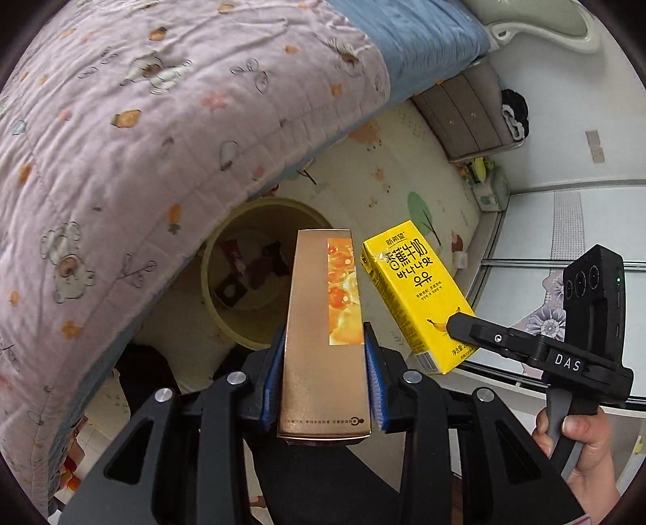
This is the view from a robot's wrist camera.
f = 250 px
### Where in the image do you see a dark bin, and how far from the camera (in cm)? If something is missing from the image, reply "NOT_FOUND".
NOT_FOUND

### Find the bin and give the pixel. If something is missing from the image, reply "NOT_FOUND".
(226, 323)

